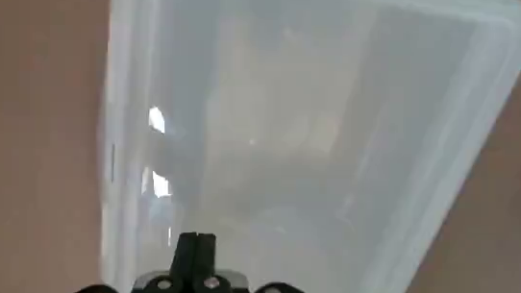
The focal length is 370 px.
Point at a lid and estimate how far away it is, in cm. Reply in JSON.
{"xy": [313, 81], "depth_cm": 25.7}
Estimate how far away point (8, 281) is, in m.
0.365
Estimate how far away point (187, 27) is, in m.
0.241
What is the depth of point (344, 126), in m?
0.271
